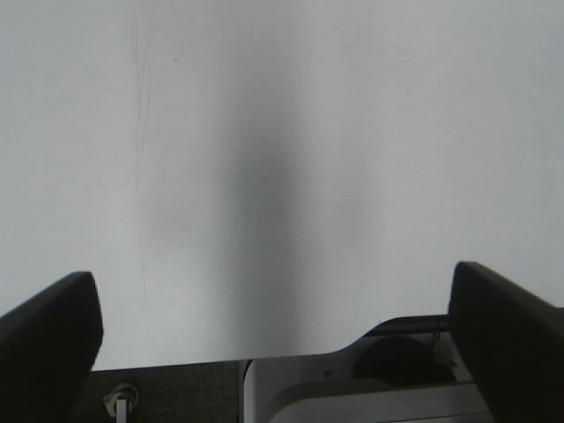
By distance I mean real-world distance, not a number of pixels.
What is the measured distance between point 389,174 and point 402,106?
0.172 feet

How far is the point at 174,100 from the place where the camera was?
1.019 feet

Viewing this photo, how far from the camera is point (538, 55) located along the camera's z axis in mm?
345

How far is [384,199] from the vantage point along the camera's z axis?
332mm

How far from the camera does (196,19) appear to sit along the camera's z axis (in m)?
0.311

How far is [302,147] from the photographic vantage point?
1.060ft

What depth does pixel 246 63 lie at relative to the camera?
316 mm

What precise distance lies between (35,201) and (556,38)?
0.409 meters

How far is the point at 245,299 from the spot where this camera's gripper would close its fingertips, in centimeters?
20.6

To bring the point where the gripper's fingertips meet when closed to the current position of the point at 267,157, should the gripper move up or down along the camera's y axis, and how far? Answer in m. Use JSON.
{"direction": "up", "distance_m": 0.058}

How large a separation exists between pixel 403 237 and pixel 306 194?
8.2 centimetres

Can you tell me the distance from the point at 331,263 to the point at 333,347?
0.207 ft

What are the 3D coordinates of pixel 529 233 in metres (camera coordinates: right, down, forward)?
(0.197, 0.033, 0.348)

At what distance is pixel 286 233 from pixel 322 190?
0.137 ft

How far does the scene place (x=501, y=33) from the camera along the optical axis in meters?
0.340

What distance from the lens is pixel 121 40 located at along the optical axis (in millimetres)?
305

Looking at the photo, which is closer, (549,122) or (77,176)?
(77,176)

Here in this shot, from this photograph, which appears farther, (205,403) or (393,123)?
(205,403)

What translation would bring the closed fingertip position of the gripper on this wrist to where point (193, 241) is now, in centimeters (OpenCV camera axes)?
(-6.3, 0.4, 19.4)

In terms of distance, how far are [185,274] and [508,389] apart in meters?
0.248

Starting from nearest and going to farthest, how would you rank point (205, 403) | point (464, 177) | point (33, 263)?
point (33, 263) < point (464, 177) < point (205, 403)

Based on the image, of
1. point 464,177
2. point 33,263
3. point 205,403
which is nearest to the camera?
point 33,263

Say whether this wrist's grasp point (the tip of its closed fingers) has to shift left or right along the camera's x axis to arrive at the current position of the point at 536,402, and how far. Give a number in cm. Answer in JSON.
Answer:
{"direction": "right", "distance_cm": 5.1}

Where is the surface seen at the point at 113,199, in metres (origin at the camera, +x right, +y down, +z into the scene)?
(-0.117, 0.005, 0.307)

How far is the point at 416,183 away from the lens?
0.335 m

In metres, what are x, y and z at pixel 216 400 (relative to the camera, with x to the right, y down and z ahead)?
(-0.169, 0.549, 1.156)

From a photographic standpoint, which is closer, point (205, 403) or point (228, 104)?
point (228, 104)
